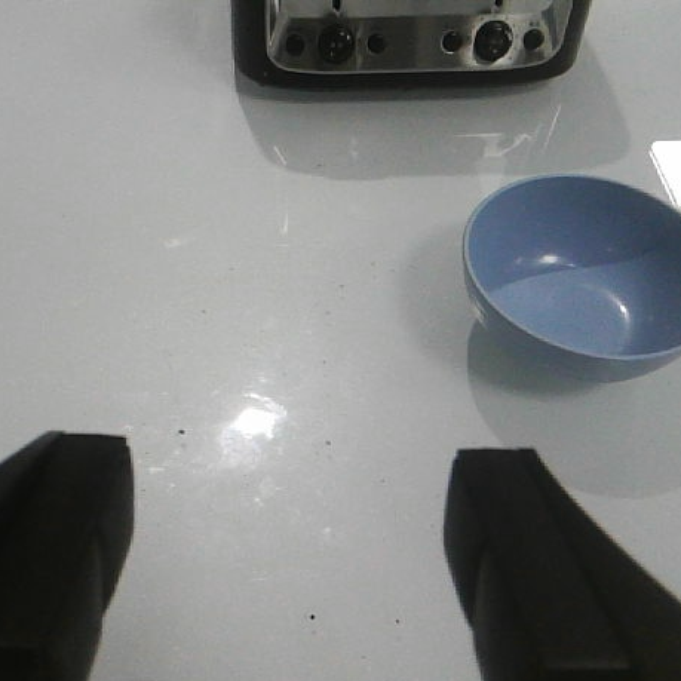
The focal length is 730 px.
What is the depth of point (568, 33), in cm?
54.1
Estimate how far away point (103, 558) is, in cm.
9.6
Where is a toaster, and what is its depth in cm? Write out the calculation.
Position in the image: (291, 43)
Edges: (233, 43), (579, 43)
Apparent size = 579 - 233 = 346 px
Actual size ≈ 25.9 cm
Depth = focal length * actual size / apparent size = 730 * 25.9 / 346 = 54.6 cm
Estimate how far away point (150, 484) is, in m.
0.367
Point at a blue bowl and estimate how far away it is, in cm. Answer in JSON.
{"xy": [591, 281], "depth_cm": 44.1}
